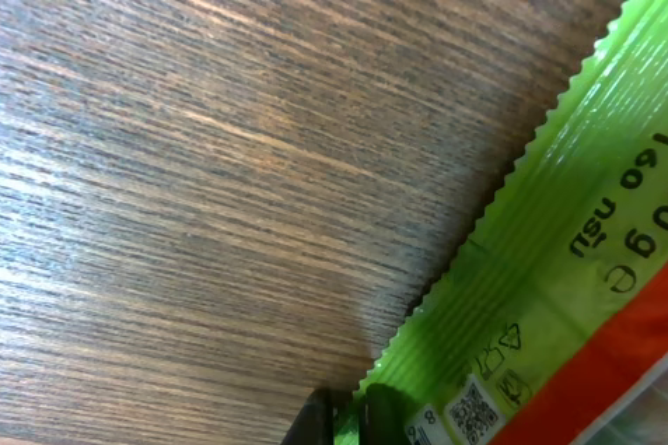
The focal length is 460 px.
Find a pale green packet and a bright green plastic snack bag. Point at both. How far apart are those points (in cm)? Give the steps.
Pale green packet: pixel (643, 149), depth ≈ 6.5 cm
Bright green plastic snack bag: pixel (590, 357), depth ≈ 6.5 cm
Gap in the image plane ≈ 3.1 cm
Depth gap = 6.5 - 6.5 = 0.0 cm
Distance = √(gap in the image plane² + depth gap²) = √(3.1² + 0.0²) = 3.1 cm
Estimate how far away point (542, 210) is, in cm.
7.3
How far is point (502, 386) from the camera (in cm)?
7.4
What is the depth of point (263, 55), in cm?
6.5
